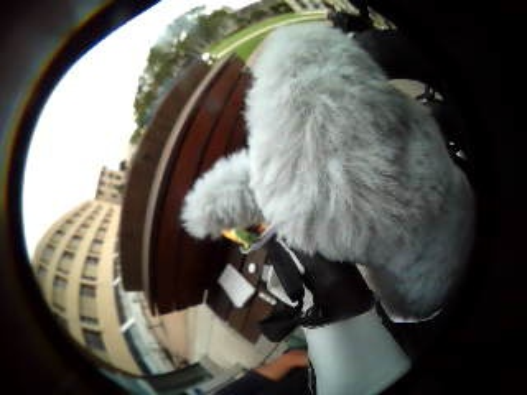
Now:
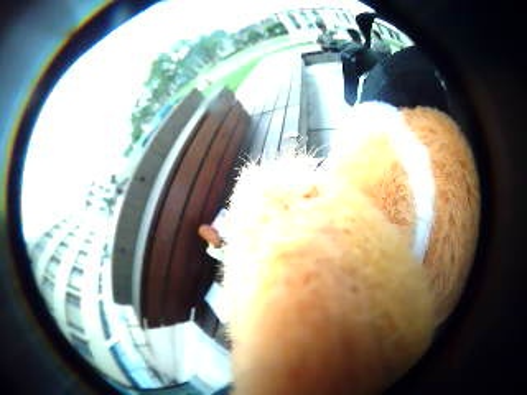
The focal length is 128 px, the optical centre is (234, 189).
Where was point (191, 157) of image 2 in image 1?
[198, 132]
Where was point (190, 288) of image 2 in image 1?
[202, 273]
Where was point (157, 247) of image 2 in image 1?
[166, 232]
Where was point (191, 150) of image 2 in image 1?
[198, 125]
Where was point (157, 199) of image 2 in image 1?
[162, 181]
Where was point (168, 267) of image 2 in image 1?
[179, 252]
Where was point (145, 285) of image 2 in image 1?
[156, 272]
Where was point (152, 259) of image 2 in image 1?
[161, 245]
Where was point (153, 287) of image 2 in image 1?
[164, 273]
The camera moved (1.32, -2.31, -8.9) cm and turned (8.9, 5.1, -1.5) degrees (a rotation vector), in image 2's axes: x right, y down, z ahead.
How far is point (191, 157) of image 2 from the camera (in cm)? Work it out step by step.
In image 1: (198, 132)
Lens distortion: small
Corrected for the turn = (198, 132) rotated by (-8.9, -5.1, 1.5) degrees = (189, 152)
Shift in y = 152 - 157 = -5 px, too small to triangulate
Estimated depth ≈ 90.7 cm
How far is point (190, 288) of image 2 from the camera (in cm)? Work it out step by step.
In image 1: (202, 273)
Lens distortion: too large to triangulate
Estimated depth ≈ 80.5 cm
